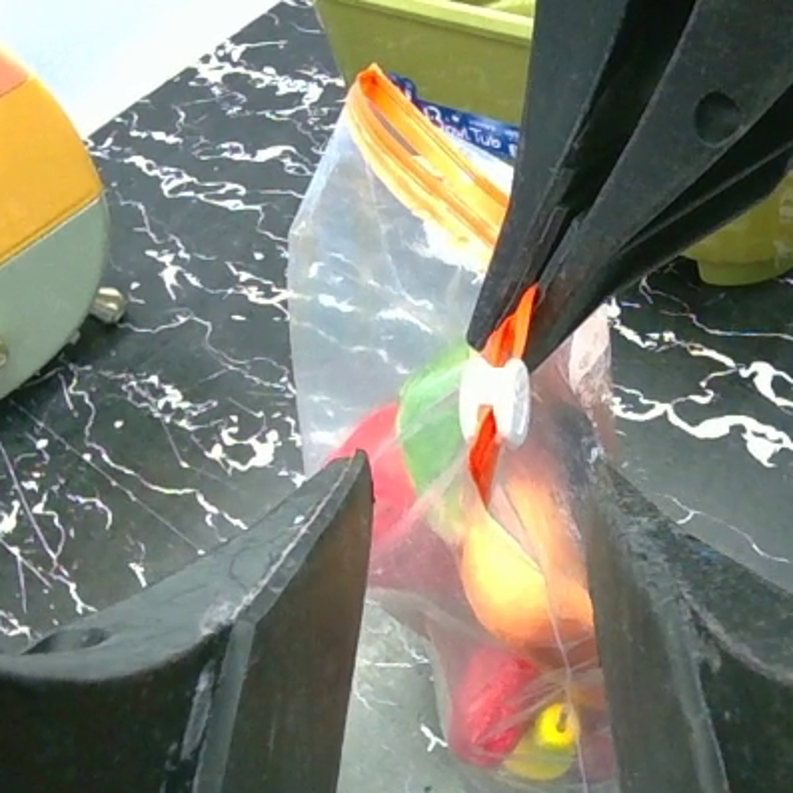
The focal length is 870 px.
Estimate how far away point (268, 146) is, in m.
0.69
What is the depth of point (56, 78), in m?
0.73
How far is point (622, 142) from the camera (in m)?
0.17
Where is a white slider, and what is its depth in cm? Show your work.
Location: (492, 386)
Opposite edges: (460, 394), (529, 404)
Span in pixels = sqrt((529 - 460)^2 + (404 - 394)^2) = 70 px
True span ≈ 1.2 cm
Depth = focal length * true span / span in pixels = 870 * 1.2 / 70 = 14.9 cm
